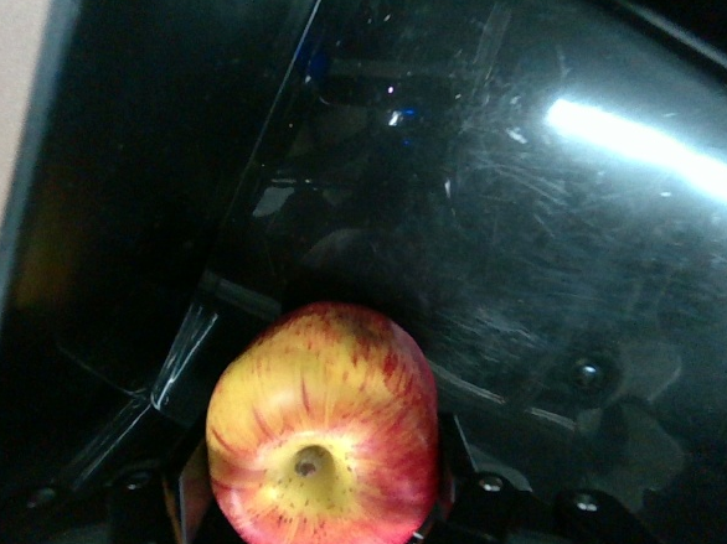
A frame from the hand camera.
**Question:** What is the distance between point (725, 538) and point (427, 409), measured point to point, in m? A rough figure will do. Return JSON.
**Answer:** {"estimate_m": 0.17}

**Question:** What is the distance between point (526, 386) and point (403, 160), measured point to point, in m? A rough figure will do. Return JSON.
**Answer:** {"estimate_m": 0.10}

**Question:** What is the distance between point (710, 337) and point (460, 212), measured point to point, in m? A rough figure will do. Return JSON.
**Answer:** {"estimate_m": 0.10}

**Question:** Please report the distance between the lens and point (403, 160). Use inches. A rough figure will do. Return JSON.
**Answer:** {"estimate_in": 6}

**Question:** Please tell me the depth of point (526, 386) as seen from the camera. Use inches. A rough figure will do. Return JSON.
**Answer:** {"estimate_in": 7}

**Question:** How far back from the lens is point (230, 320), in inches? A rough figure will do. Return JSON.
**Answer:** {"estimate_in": 8}

